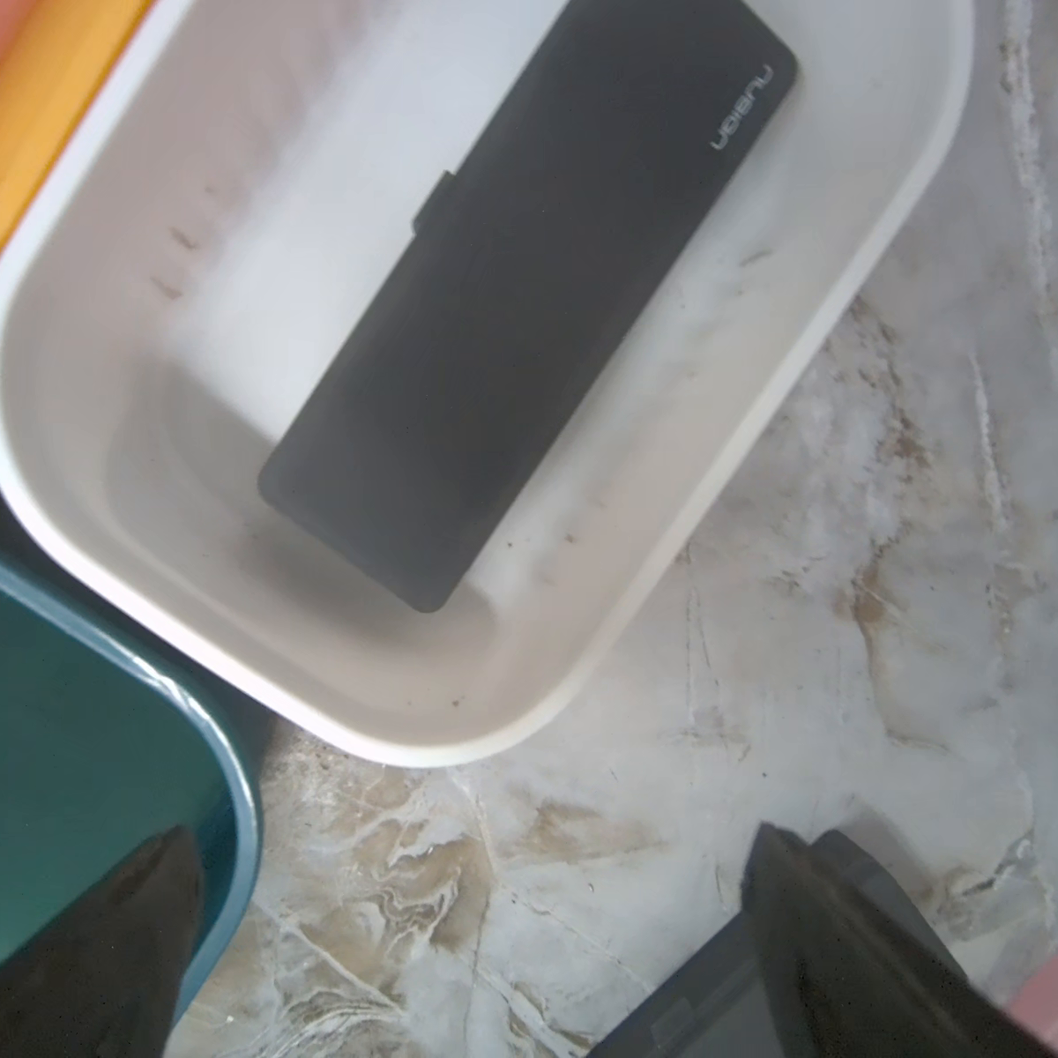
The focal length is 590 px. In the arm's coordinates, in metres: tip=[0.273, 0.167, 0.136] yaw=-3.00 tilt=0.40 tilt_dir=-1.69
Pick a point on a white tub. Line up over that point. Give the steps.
White tub: pixel (603, 642)
Spot straight below the gripper: (449, 685)
Error right in the image ≈ 0.040 m
Error up in the image ≈ 0.017 m
Image right, in the arm's axes = (cos(yaw), sin(yaw)) = (cos(-3.00), sin(-3.00)) = (-0.990, -0.141)
Image up, in the arm's axes = (-sin(yaw), cos(yaw)) = (0.141, -0.990)
Move = error right × image right + error up × image up = 0.040 × (-0.990, -0.141) + 0.017 × (0.141, -0.990) = (-0.037, -0.022) m
New position = tip + move = (0.273, 0.167) + (-0.037, -0.022) = (0.236, 0.145) m
Length of the move = √((-0.037)² + (-0.022)²) = 0.043 m
Lined up before the move (within 0.02 m)? 0.043 ≥ 0.02, so no
